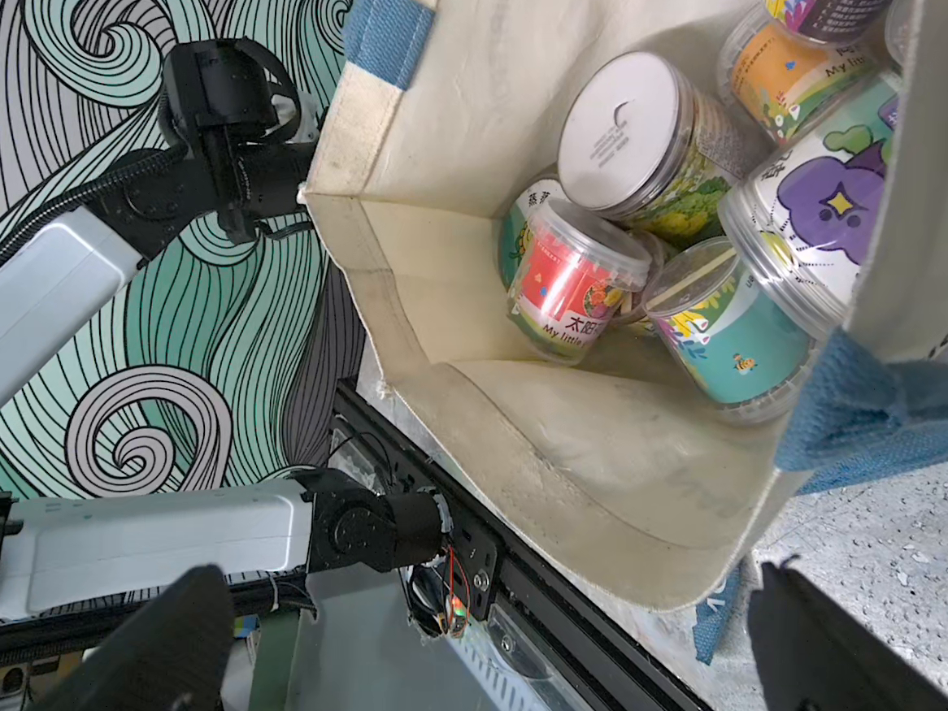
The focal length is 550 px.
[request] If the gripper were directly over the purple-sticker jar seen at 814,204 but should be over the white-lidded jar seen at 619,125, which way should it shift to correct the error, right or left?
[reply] left
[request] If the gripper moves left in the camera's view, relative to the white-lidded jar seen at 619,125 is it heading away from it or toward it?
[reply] away from it
